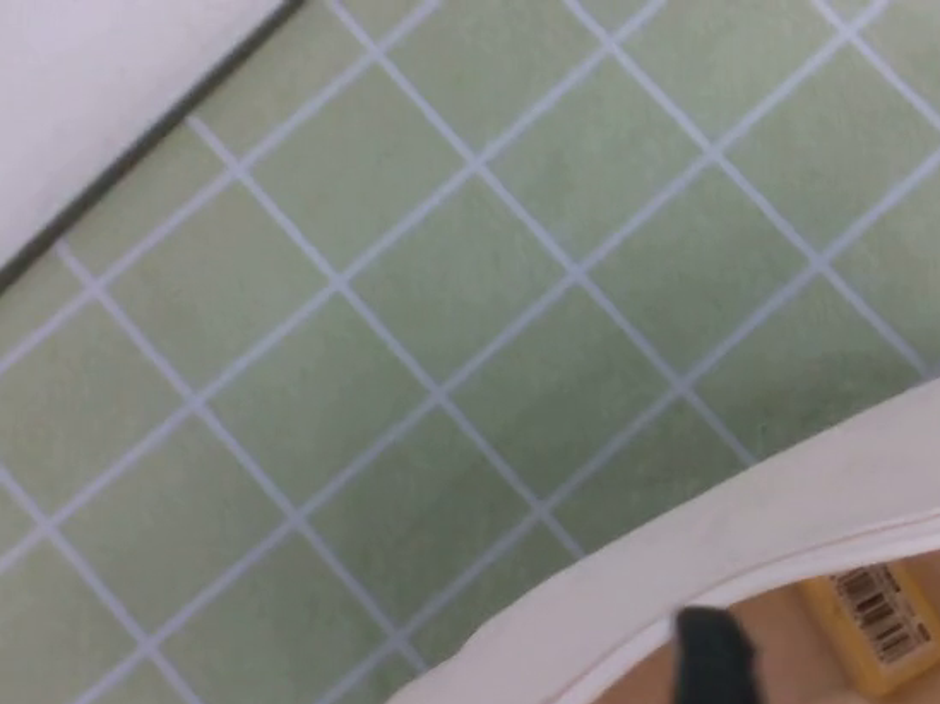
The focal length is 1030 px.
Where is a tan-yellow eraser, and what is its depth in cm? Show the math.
Position in the image: (875, 624)
Endpoints: (834, 646), (921, 596)
Size in pixels = √((921 - 834)² + (646 - 596)²) = 100 px
Actual size ≈ 2.7 cm
Depth = focal length × actual size / size in pixels = 1030 × 2.7 / 100 = 27.8 cm
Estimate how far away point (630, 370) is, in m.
0.293
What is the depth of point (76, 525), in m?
0.292
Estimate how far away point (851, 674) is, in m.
0.278
